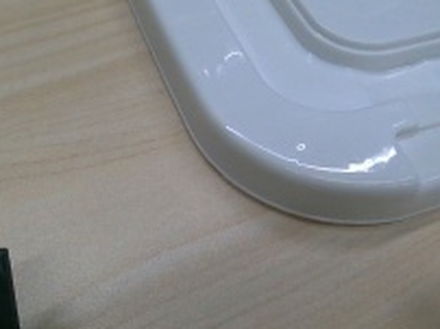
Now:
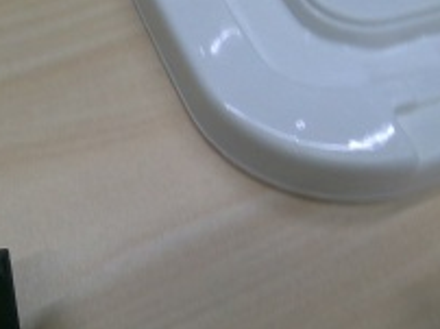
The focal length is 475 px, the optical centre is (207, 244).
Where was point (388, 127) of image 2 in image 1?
[390, 151]
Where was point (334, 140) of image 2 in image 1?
[335, 163]
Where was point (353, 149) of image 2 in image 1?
[354, 172]
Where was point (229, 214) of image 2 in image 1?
[228, 236]
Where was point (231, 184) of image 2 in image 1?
[231, 205]
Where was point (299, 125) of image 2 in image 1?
[300, 148]
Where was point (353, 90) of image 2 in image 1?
[355, 113]
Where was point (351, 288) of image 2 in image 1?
[351, 313]
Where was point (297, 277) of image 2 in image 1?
[296, 301]
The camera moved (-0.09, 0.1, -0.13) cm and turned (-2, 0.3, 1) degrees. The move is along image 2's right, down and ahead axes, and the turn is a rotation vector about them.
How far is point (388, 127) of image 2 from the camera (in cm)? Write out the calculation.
Same point in image 1: (390, 151)
Lens distortion: small
With the camera's turn undone = (390, 151) rotated by (2, -0.3, -1) degrees = (387, 131)
Parallax in y = 131 − 127 = 4 px, too small to triangulate
Depth ≈ 10.5 cm
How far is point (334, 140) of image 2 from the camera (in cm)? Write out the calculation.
Same point in image 1: (335, 163)
Lens distortion: small
With the camera's turn undone = (335, 163) rotated by (2, -0.3, -1) degrees = (332, 144)
Parallax in y = 144 − 140 = 4 px, too small to triangulate
Depth ≈ 10.3 cm
